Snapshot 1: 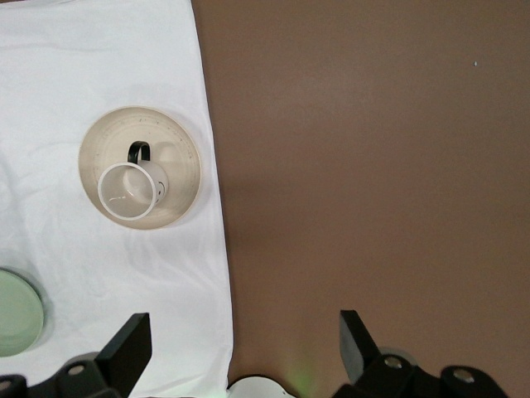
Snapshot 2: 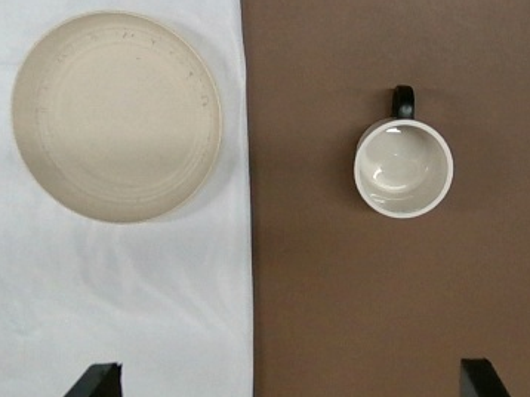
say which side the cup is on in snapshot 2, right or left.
right
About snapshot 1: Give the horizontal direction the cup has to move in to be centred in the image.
right
